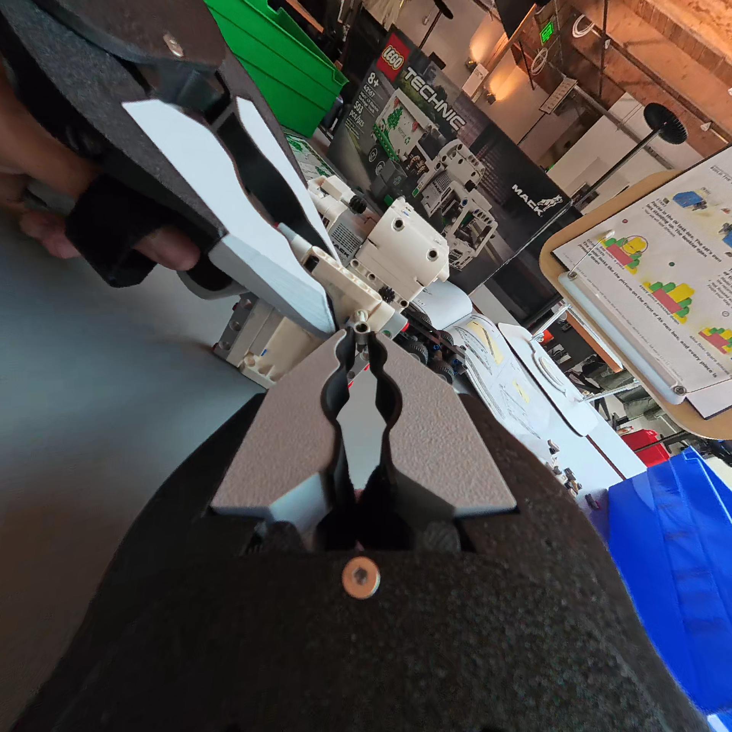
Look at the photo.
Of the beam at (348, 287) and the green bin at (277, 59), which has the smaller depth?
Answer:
Should be the beam.
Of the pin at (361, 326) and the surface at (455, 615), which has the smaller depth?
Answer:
Should be the surface at (455, 615).
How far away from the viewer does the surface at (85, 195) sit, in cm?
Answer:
It's about 10.2 cm away.
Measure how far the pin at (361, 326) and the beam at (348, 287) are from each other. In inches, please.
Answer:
Close to 0.8 in.
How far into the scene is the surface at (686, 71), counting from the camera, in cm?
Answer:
It's 412.1 cm away.
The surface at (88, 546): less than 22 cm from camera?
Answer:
Yes
